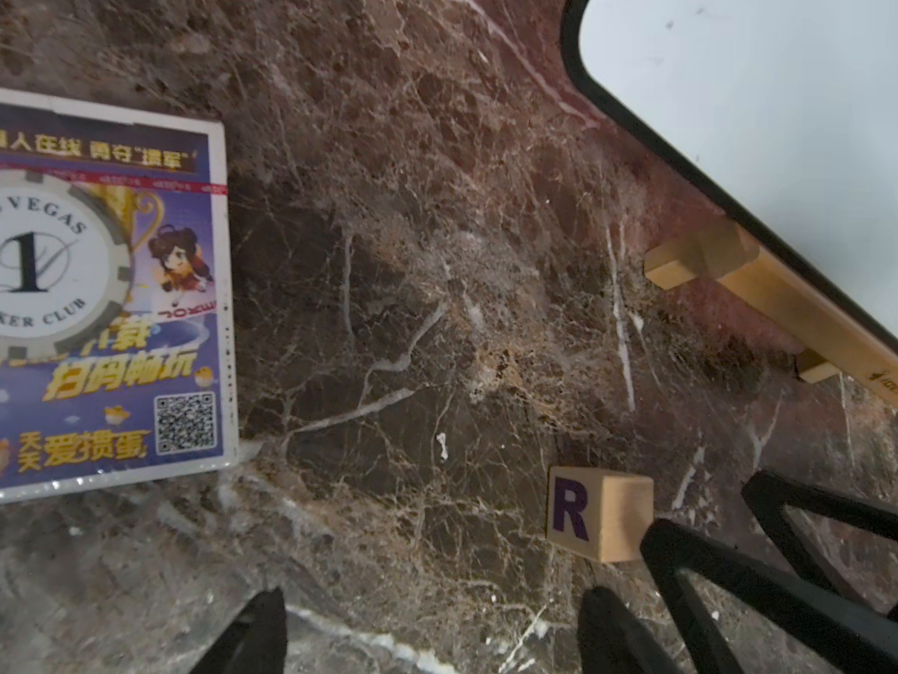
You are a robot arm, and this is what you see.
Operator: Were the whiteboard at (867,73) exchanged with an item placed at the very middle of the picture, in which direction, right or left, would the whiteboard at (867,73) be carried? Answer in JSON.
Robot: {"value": "left"}
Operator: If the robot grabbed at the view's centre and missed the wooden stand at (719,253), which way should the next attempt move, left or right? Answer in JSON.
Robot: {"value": "right"}
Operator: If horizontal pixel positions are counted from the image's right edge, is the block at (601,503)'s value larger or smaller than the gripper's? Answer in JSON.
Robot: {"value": "smaller"}
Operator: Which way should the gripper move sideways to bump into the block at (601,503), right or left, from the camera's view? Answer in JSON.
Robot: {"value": "right"}
